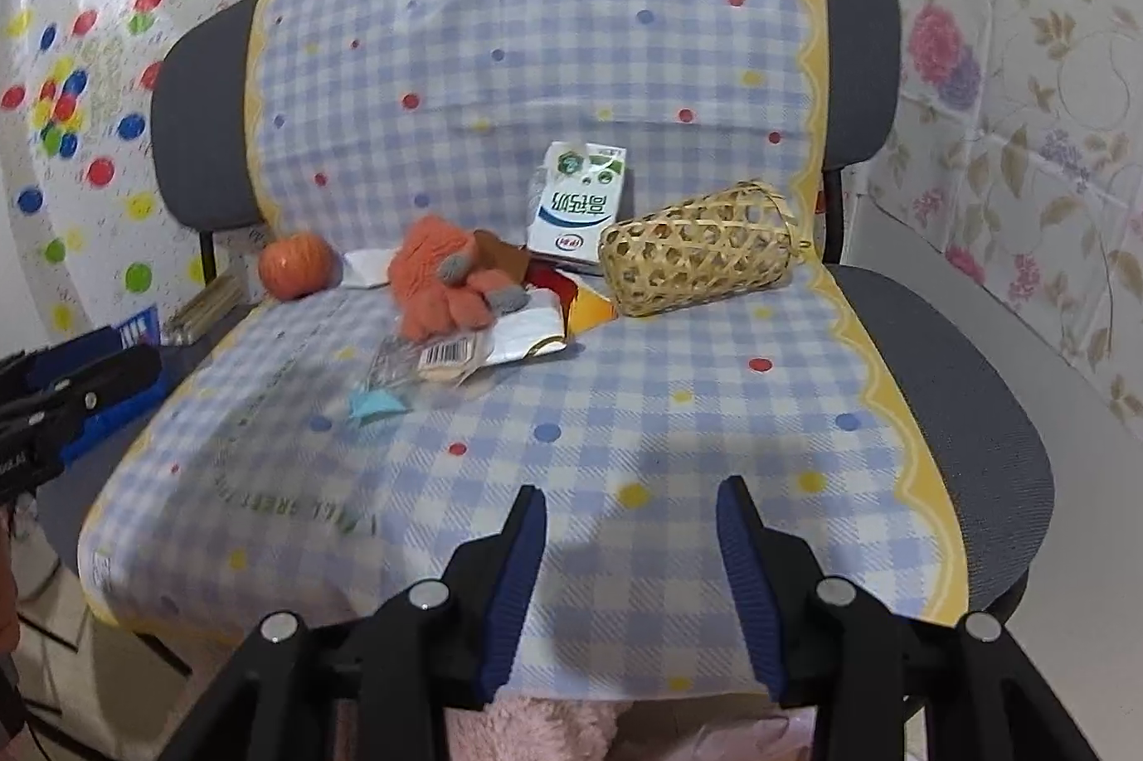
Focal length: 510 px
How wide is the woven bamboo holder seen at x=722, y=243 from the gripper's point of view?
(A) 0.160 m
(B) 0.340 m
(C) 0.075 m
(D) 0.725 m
C
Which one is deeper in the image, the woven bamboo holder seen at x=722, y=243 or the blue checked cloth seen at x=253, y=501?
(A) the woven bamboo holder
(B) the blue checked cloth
A
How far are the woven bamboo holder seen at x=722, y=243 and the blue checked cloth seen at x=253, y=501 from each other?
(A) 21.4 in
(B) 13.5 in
B
